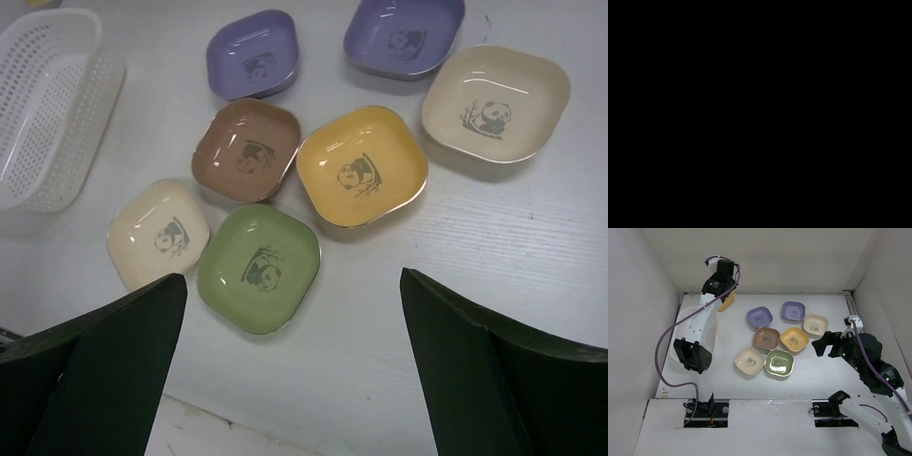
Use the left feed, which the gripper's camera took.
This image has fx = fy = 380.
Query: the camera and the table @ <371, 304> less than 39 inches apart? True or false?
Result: True.
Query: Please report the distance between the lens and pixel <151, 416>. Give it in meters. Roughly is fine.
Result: 0.12
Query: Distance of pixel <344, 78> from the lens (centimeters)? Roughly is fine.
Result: 53
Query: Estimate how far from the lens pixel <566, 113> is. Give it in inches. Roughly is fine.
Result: 17
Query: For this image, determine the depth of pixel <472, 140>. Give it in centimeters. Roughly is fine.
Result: 45
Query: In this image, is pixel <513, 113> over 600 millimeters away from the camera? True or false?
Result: False.
